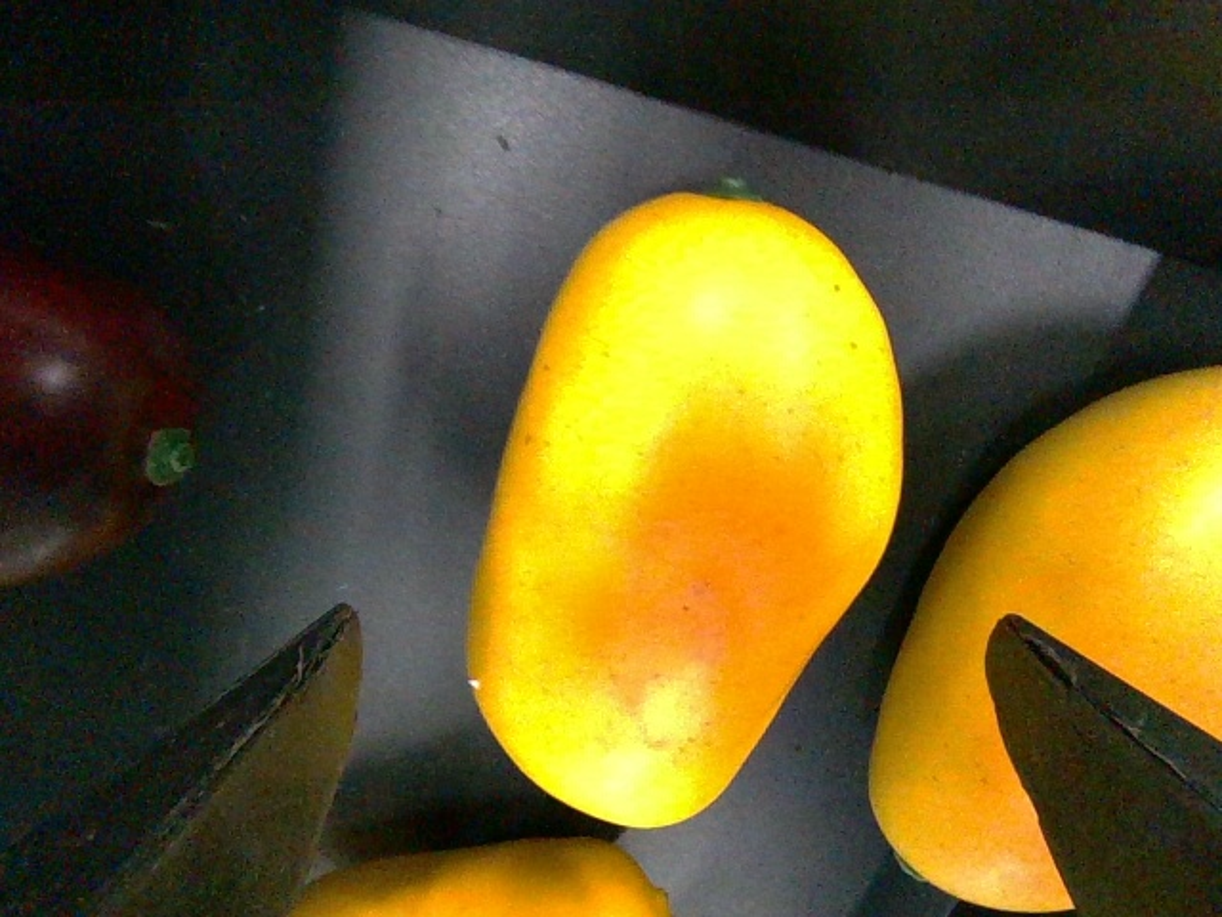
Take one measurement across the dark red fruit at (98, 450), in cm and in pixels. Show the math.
True size ≈ 4.3 cm
Endpoints: (98, 279), (98, 553)
Size in the image = 553 - 279 = 274 px
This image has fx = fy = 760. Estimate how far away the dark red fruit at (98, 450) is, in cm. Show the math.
Distance from the camera = focal length × true size / size in the image = 760 × 4.3 / 274 = 11.9 cm
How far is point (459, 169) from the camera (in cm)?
13.8
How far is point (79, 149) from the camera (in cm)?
13.8
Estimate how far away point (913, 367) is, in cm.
14.8
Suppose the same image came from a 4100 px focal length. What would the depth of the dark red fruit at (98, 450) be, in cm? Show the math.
Distance from the camera = focal length × true size / size in the image = 4100 × 4.3 / 274 = 64.3 cm
